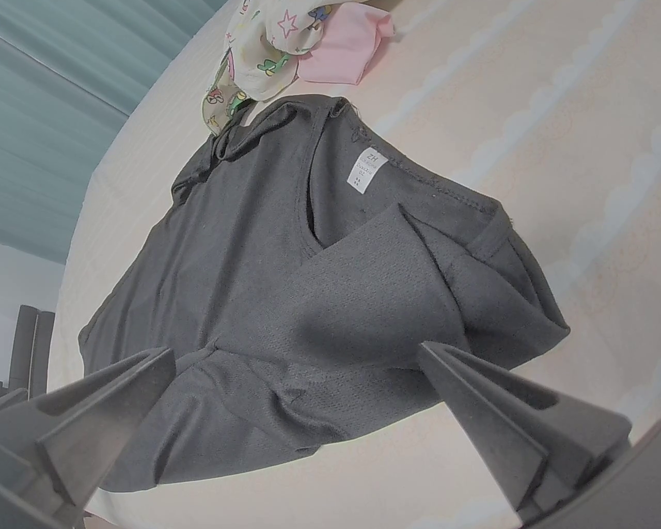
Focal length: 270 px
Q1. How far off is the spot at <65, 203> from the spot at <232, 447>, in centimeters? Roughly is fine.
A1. The spot at <232, 447> and the spot at <65, 203> are 227 cm apart.

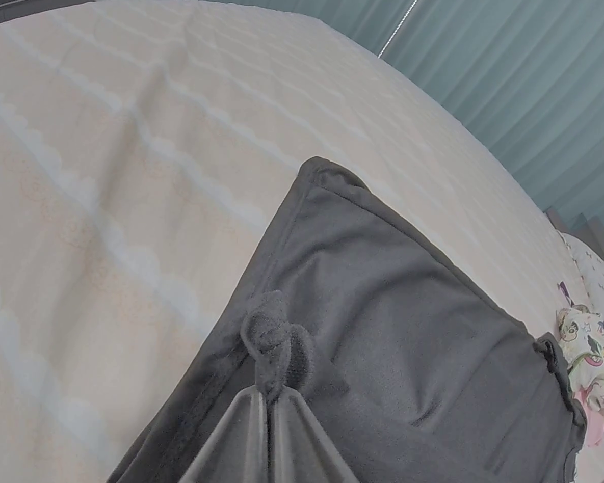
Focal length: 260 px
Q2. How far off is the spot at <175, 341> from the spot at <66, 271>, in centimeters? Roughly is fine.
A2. The spot at <66, 271> and the spot at <175, 341> are 7 cm apart.

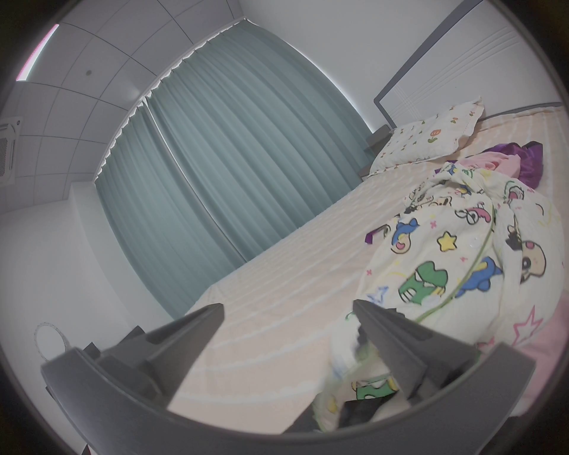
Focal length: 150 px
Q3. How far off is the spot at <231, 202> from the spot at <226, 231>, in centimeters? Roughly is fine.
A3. The spot at <226, 231> and the spot at <231, 202> are 28 cm apart.

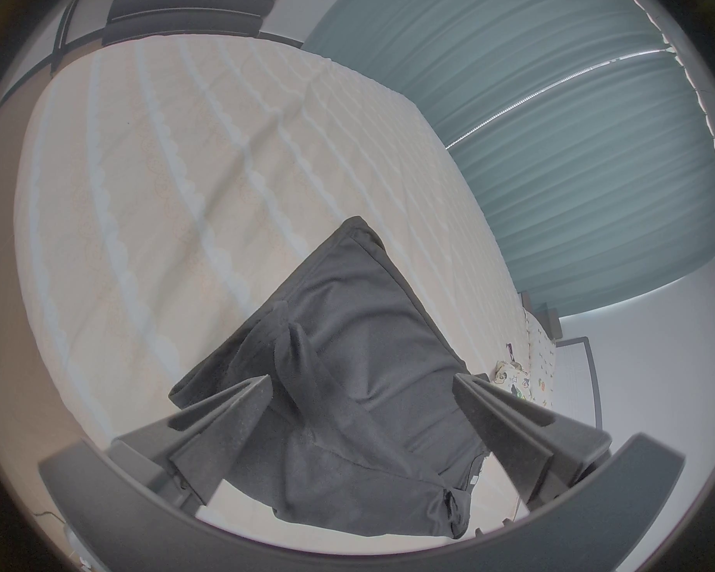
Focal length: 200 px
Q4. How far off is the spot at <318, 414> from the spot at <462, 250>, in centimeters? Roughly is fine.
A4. The spot at <462, 250> and the spot at <318, 414> are 54 cm apart.

